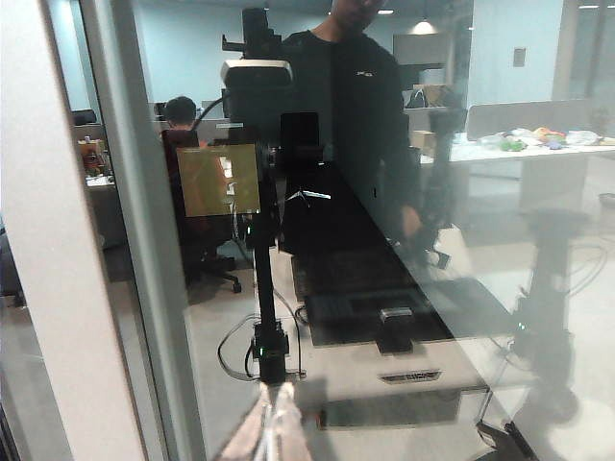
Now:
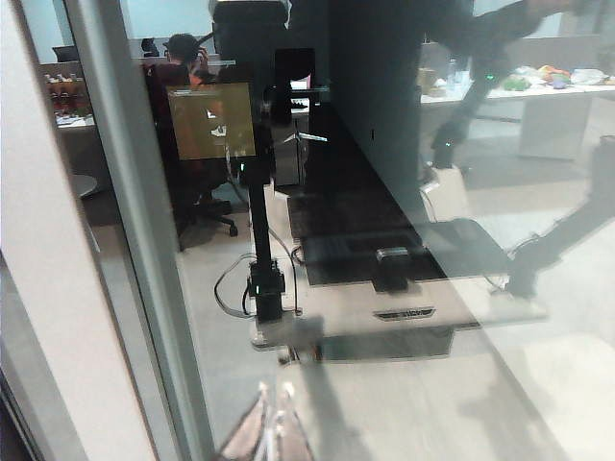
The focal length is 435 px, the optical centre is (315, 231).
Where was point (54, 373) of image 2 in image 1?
[65, 431]
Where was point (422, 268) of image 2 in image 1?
[427, 328]
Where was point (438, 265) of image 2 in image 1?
[445, 325]
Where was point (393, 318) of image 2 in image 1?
[399, 381]
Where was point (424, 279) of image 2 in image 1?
[430, 340]
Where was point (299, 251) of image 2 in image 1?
[303, 310]
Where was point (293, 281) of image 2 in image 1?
[297, 343]
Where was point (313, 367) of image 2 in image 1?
[317, 433]
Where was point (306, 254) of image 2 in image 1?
[309, 313]
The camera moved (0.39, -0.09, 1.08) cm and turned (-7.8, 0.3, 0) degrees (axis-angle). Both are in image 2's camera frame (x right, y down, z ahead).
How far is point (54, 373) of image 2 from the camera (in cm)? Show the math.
Match in image 1: (65, 431)
Lens distortion: small
With the camera's turn undone = (65, 431) rotated by (7.8, -0.3, 0) degrees = (75, 364)
Shift in x = 75 - 54 = 21 px
Pixels from centre = 75 - 315 = -240 px
Depth = (focal length * move right - pixels from centre * move ahead) / shift = (435 * 0.39 - (-240) * 1.08) / 21 = (169.65 - (-259.2)) / 21 = 428.85 / 21 = 20.4 cm
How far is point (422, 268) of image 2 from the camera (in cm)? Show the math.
Match in image 1: (427, 328)
Lens distortion: small
With the camera's turn undone = (427, 328) rotated by (7.8, -0.3, 0) degrees = (422, 267)
Shift in y = 267 - 268 = -1 px, too small to triangulate
Estimated depth ≈ 117.2 cm
